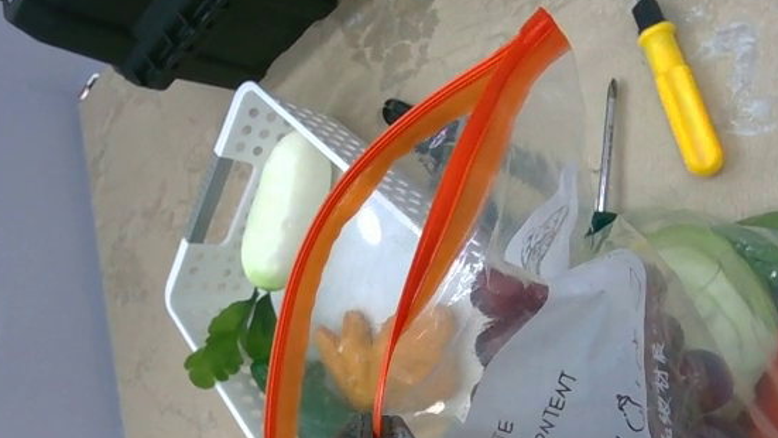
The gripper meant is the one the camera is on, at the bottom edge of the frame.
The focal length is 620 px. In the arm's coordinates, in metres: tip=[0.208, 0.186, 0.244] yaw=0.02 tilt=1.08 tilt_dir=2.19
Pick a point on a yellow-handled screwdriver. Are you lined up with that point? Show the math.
Yellow-handled screwdriver: pixel (681, 96)
Spot straight below the gripper: (711, 374)
Error right in the picture ≈ 0.000 m
Error up in the picture ≈ 0.137 m
Picture right, in the arm's axes = (cos(yaw), sin(yaw)) = (cos(0.02), sin(0.02)) = (1.000, 0.020)
Picture up, in the arm's axes = (-sin(yaw), cos(yaw)) = (-0.020, 1.000)
Move = error right × picture right + error up × picture up = 0.000 × (1.000, 0.020) + 0.137 × (-0.020, 1.000) = (-0.003, 0.137) m
New position = tip + move = (0.208, 0.186) + (-0.003, 0.137) = (0.205, 0.323) m
Distance to move = √((-0.003)² + 0.137²) = 0.137 m
Lined up (within 0.02 m)? 0.137 ≥ 0.02, so no
